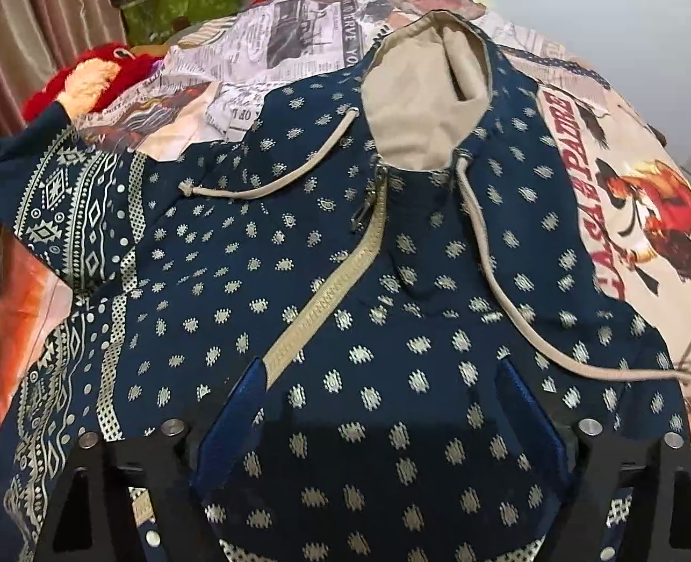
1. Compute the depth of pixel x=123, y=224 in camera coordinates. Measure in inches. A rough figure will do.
10 inches
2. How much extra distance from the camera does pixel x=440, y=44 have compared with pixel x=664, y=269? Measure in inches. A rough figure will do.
3 inches
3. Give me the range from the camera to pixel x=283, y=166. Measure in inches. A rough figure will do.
9 inches
